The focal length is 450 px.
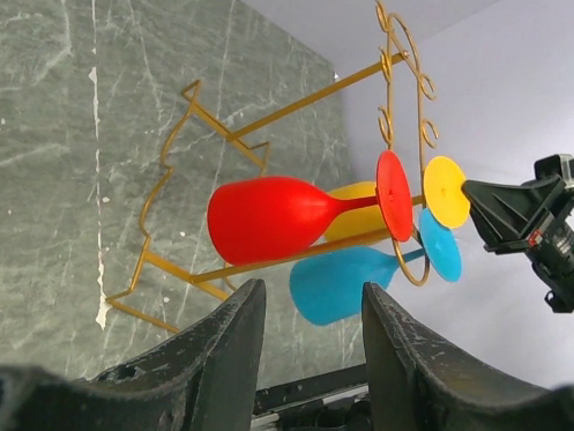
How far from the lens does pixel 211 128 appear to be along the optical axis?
0.726 m

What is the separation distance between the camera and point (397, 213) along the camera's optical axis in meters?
0.355

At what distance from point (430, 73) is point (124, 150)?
704 millimetres

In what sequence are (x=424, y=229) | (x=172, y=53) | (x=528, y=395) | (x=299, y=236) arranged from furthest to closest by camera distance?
(x=172, y=53)
(x=424, y=229)
(x=299, y=236)
(x=528, y=395)

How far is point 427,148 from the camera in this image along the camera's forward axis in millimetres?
977

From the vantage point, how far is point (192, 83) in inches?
26.88

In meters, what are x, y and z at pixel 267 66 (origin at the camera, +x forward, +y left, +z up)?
(0.895, 0.037, 0.291)

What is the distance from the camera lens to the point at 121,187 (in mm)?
574

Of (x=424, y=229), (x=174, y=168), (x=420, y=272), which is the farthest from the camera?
(x=420, y=272)

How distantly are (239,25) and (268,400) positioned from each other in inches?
26.05

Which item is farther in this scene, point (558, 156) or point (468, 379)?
point (558, 156)

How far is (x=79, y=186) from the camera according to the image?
53.3 cm

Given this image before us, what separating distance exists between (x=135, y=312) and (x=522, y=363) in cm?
68.2

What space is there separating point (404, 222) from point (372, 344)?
0.832 feet

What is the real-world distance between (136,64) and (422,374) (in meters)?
0.662

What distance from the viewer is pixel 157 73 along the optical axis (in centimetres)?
67.1

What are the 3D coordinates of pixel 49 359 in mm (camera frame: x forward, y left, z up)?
(457, 236, -144)

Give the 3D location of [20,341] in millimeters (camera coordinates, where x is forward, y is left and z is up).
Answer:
(443, 255, -121)

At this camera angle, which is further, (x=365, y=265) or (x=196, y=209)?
(x=196, y=209)

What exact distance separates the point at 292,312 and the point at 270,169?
10.02 inches

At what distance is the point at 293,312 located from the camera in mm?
756

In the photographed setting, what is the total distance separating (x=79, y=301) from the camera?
49.6 cm

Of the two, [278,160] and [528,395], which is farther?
[278,160]
